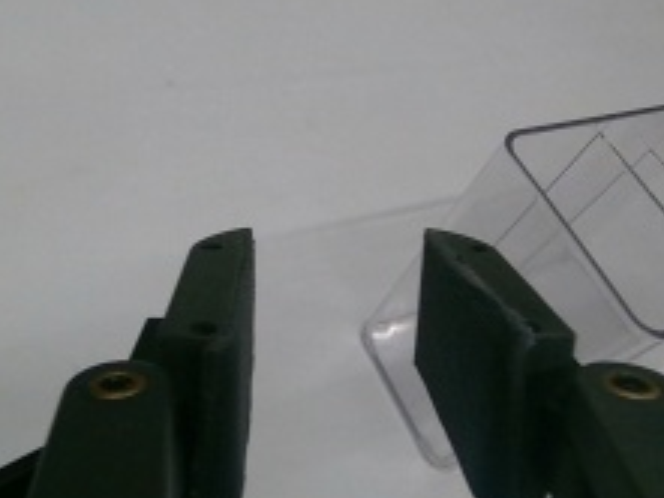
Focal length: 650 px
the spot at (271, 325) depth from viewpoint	23 centimeters
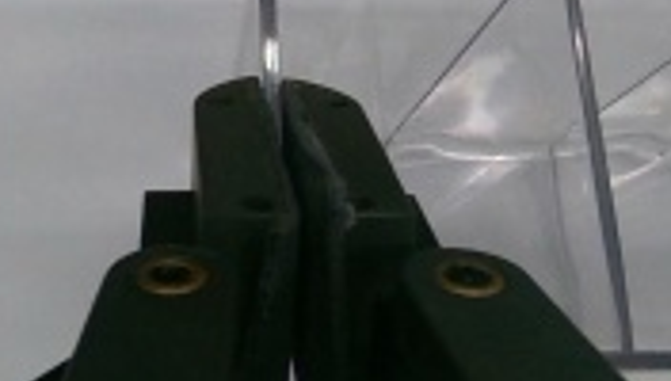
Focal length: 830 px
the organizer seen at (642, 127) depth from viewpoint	23 centimeters
